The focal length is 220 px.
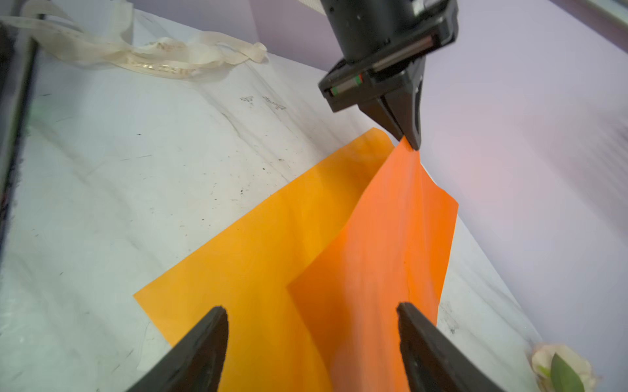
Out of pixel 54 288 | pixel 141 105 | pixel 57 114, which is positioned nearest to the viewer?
pixel 54 288

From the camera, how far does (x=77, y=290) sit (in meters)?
0.161

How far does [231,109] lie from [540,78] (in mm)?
601

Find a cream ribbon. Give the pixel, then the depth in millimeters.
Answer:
(153,65), 299 millimeters

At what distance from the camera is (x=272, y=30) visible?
1.703 feet

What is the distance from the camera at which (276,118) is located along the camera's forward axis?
387 millimetres

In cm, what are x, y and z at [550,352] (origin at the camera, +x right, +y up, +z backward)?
(39.4, -24.8, -36.0)

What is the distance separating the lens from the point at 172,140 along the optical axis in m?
0.262

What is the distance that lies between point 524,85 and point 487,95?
63mm

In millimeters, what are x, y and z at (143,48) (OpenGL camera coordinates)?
(-218, 175, -288)

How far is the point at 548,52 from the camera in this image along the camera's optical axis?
1.415 ft

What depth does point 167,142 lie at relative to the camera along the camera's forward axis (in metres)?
0.258

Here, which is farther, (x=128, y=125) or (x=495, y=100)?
(x=495, y=100)

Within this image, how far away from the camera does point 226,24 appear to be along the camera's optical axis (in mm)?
472

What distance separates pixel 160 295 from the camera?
18.2 cm

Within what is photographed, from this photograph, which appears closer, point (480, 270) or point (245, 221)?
point (245, 221)

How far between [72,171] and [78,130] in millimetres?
47

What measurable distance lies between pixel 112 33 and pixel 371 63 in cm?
36.2
